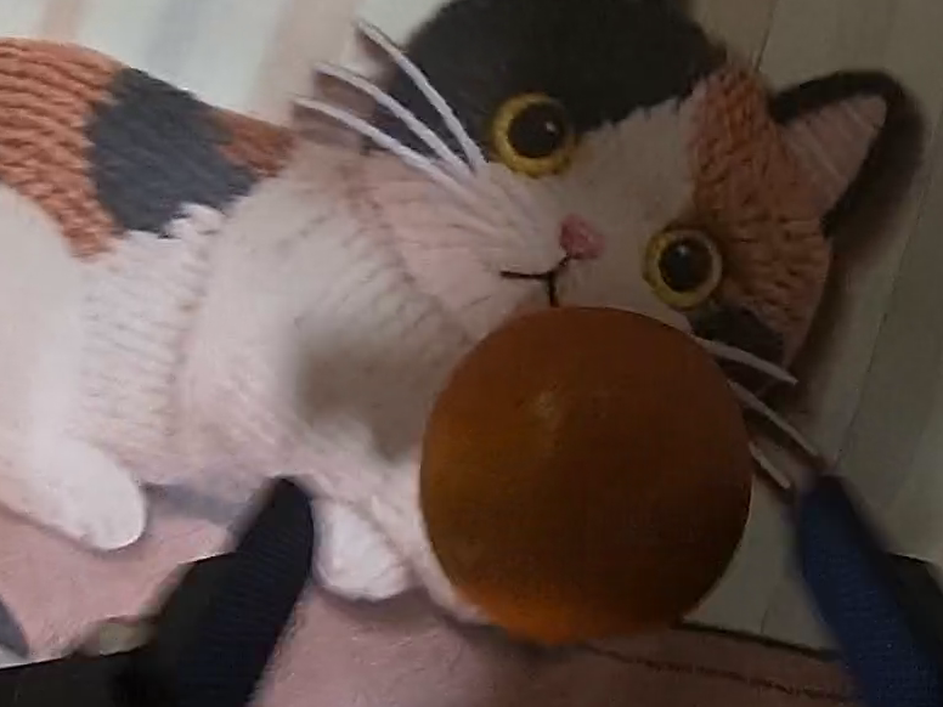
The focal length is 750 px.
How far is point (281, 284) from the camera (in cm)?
14.1
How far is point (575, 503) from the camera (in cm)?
9.5
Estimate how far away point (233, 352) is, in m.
0.141
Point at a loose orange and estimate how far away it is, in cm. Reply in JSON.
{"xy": [583, 473], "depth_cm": 9.5}
